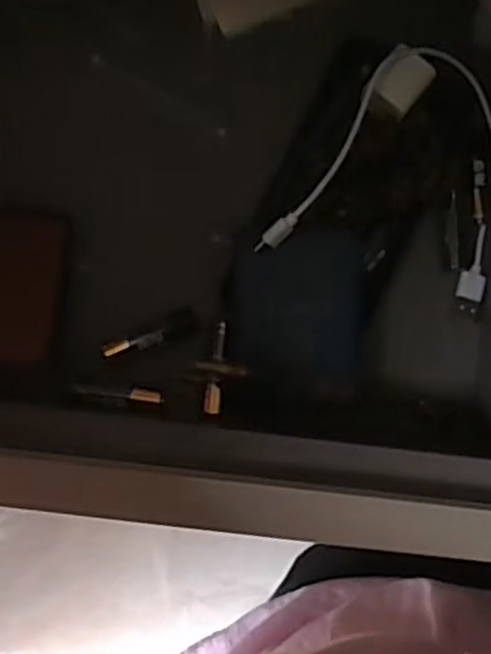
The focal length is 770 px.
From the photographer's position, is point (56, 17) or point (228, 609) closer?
point (56, 17)

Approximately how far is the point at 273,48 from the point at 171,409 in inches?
7.75

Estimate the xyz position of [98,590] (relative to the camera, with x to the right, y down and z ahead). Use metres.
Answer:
(-0.112, 0.201, 0.581)

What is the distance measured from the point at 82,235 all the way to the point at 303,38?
0.155m

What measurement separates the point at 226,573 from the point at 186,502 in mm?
298

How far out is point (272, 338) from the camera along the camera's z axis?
0.376 metres

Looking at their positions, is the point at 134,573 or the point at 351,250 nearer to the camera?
the point at 351,250

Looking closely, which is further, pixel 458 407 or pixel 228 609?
pixel 228 609

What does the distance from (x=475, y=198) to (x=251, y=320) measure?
0.435ft

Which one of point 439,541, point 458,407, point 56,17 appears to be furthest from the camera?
point 56,17

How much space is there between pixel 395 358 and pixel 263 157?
125 millimetres

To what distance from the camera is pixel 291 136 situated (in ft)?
1.326

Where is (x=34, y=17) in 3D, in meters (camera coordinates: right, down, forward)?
(-0.108, -0.159, 0.416)

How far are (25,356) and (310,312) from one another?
5.51 inches

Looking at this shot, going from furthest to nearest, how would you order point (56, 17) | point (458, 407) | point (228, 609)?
point (228, 609) → point (56, 17) → point (458, 407)

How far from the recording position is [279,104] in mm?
409

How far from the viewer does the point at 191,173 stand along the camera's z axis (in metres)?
0.410

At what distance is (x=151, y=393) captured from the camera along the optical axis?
38.9cm

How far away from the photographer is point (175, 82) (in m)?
0.417

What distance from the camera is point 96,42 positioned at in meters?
0.420

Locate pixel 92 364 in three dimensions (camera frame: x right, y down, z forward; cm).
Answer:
(-7.6, 1.9, 38.9)

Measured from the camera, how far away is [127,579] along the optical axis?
581 mm

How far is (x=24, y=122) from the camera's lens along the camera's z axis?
41.5 centimetres
